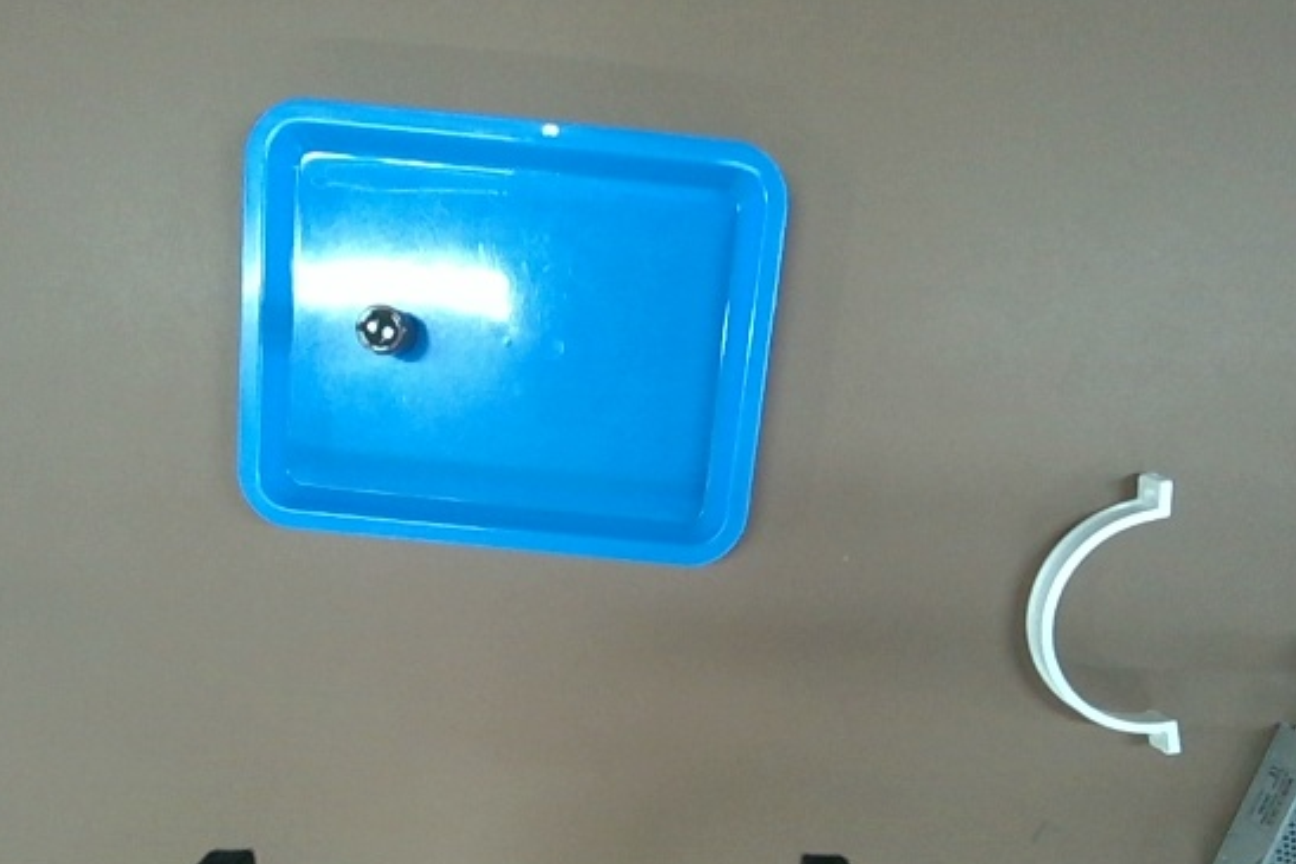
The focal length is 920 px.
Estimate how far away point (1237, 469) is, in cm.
62.2
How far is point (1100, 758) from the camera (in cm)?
66.5
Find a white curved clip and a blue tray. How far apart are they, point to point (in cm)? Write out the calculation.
White curved clip: pixel (1155, 488), depth ≈ 60.5 cm
Blue tray: pixel (574, 278), depth ≈ 59.6 cm
Offset across the image ≈ 40.8 cm
Depth offset = 60.5 - 59.6 = 0.9 cm
Straight-line distance = sqrt(offset across the image^2 + depth offset^2) = sqrt(40.8^2 + 0.9^2) = 40.8 cm
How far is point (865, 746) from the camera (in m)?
0.66
